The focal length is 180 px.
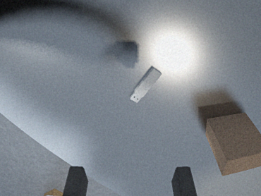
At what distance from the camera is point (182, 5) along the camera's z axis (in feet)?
0.608

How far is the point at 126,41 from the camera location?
0.687ft

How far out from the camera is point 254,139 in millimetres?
208

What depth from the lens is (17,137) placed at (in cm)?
145.9

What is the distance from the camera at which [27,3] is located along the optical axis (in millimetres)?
177

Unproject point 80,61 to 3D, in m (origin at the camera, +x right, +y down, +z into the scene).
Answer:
(-0.064, -0.048, 0.221)

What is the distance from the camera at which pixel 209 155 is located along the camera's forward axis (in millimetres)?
316

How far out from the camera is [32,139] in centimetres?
147.4

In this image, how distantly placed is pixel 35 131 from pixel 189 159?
0.292 metres

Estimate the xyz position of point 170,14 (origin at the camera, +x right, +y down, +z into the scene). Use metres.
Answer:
(0.045, -0.099, 0.192)

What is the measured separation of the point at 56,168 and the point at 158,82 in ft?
5.998

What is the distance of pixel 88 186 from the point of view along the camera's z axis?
73.65 inches

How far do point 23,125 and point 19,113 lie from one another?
2.7 centimetres

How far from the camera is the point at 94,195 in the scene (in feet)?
6.492

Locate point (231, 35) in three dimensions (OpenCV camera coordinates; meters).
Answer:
(0.128, -0.088, 0.199)
